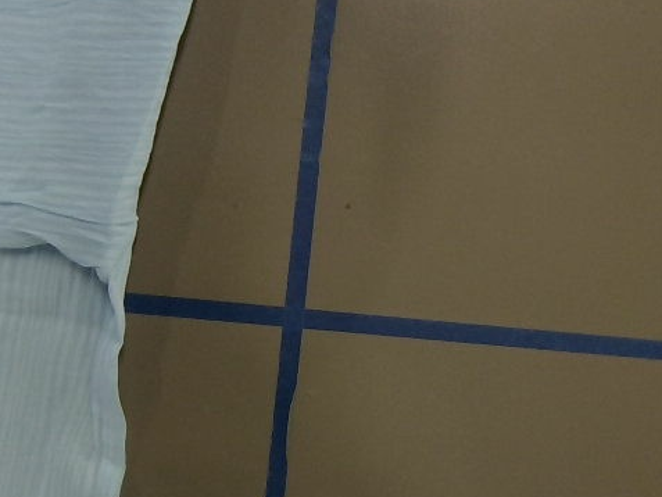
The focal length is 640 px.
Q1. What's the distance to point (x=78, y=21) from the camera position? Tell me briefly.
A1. That's 29.4 cm.

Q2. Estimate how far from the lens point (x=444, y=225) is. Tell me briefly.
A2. 31.5 cm or so.

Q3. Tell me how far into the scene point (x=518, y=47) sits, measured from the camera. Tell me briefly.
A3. The depth is 31.2 cm.

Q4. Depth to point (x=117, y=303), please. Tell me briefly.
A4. Estimated at 29.7 cm.

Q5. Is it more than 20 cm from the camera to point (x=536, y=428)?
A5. yes

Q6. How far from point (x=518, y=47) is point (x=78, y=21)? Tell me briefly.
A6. Somewhere around 20.7 cm.

